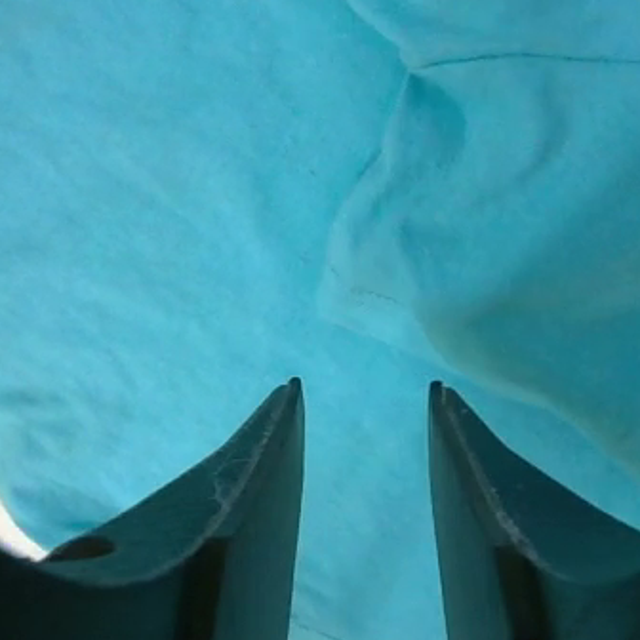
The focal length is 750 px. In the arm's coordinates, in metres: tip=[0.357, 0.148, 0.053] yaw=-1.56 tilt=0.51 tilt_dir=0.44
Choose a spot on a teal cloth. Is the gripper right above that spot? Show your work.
Teal cloth: at (595, 136)
Where the gripper would land: (402, 321)
Offset right in the image ≈ 0.042 m
Offset up in the image ≈ 0.048 m
Image right, in the arm's axes = (cos(yaw), sin(yaw)) = (cos(-1.56), sin(-1.56)) = (0.011, -1.000)
Image up, in the arm's axes = (-sin(yaw), cos(yaw)) = (1.000, 0.011)
Move = offset right · image right + offset up · image up = 0.042 · (0.011, -1.000) + 0.048 · (1.000, 0.011) = (0.048, -0.041) m
Goal = tip + move = (0.357, 0.148) + (0.048, -0.041) = (0.405, 0.107) m
Distance to move = √(0.048² + (-0.041)²) = 0.063 m
Lined up (within 0.02 m)? 0.063 ≥ 0.02, so no
